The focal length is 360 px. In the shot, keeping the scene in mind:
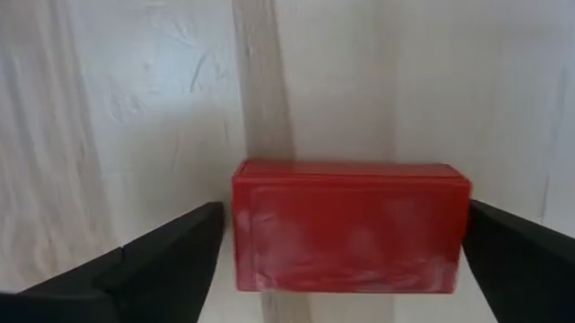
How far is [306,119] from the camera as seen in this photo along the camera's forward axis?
0.347ft

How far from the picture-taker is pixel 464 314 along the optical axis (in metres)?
0.124

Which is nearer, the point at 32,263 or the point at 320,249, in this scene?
the point at 320,249

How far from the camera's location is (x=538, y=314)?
2.80 inches

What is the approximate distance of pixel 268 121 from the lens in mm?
106

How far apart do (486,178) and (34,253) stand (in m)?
0.146

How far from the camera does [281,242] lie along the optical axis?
0.098 meters

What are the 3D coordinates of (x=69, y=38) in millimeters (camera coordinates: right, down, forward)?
(-59, -34, 101)

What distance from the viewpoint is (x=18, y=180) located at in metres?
0.113

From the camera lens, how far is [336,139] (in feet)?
0.352

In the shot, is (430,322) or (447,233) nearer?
(447,233)

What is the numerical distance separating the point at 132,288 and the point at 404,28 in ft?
0.297

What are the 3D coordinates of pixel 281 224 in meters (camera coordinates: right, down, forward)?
(-0.001, 0.017, 0.097)

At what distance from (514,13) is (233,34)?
79mm

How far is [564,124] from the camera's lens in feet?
0.342

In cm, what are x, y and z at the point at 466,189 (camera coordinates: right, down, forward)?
(4.8, 0.7, 9.3)

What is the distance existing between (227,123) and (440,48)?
2.57 inches

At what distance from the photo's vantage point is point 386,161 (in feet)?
0.357

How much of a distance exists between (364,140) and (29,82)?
9.7 cm

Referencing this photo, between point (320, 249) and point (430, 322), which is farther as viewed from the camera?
point (430, 322)

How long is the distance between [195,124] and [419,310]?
9.8 centimetres
